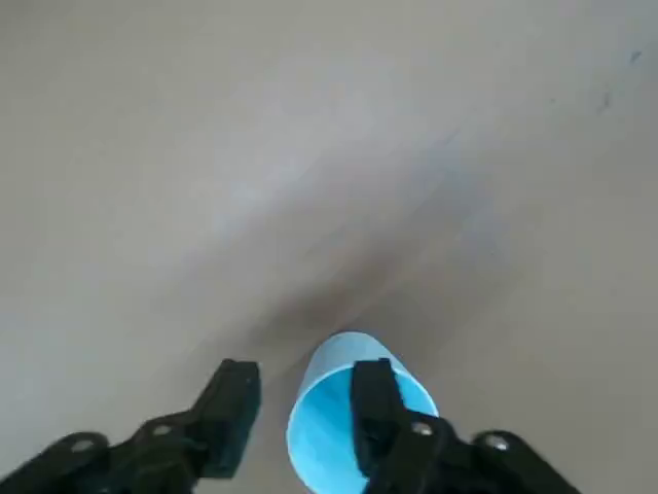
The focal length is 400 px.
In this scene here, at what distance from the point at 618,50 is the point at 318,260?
0.245 metres

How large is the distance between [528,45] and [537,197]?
10.0 cm

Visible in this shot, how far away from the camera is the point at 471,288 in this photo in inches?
10.91

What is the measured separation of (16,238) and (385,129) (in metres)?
0.253

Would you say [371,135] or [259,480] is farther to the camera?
[259,480]

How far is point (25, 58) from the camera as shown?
24.7cm

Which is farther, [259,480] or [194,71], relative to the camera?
[259,480]

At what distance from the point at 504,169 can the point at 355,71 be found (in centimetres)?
12.0

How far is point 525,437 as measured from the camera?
291 millimetres

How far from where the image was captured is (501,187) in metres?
0.270

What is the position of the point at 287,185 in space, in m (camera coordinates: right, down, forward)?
(-0.030, -0.043, 0.264)

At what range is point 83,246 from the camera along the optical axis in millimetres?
262

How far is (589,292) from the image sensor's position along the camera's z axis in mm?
282

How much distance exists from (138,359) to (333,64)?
237 mm

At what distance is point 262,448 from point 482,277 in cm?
19.7

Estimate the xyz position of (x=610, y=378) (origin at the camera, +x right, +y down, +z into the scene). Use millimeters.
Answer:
(204, 93, 289)

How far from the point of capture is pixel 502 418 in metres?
0.289

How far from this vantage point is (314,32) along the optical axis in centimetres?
25.4

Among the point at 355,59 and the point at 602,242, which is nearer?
the point at 355,59

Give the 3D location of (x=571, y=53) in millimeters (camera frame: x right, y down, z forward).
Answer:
(159, -132, 263)

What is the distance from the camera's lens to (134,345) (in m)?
0.270
